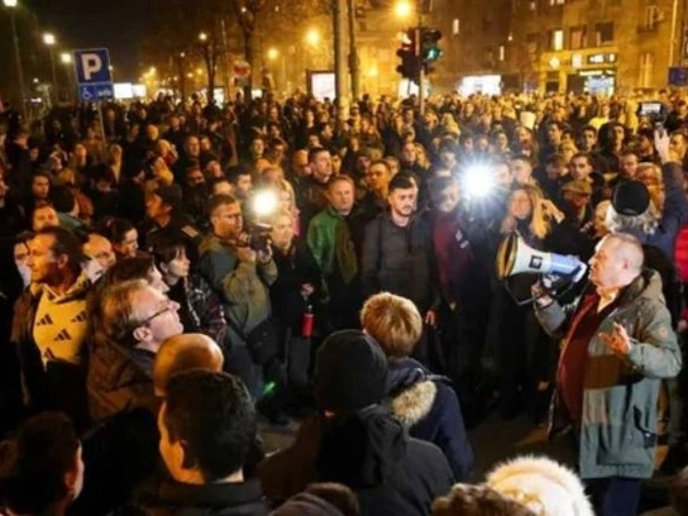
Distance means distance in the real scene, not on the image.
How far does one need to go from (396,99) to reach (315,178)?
24.7 meters

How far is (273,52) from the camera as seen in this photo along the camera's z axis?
61.1 m

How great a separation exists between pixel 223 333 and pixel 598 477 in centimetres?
261

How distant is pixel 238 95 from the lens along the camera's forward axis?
120ft

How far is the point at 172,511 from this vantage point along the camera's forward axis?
2316 millimetres

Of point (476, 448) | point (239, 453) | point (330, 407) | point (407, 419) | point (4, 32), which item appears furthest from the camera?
point (4, 32)

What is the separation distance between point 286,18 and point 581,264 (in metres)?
47.7

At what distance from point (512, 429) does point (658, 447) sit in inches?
44.6

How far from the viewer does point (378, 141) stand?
1445 centimetres

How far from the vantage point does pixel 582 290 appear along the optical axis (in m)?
5.21

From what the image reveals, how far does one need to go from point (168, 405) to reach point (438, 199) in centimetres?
467

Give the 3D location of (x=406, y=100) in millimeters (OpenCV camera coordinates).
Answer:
(1991, -5001, 25109)

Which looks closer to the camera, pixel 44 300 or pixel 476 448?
pixel 44 300

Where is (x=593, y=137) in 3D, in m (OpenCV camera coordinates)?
(4.08, -1.97, 12.82)

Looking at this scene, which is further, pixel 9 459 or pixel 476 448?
pixel 476 448

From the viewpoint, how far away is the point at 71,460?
254cm

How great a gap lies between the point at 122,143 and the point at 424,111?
729cm

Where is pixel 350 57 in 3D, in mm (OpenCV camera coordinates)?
(220, -6264, 24754)

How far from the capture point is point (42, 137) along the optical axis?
19.2m

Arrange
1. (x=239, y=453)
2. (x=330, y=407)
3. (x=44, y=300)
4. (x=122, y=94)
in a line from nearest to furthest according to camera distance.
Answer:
(x=239, y=453), (x=330, y=407), (x=44, y=300), (x=122, y=94)

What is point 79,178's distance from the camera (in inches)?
412

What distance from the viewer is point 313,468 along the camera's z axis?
9.37 feet

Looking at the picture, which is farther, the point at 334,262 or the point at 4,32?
the point at 4,32
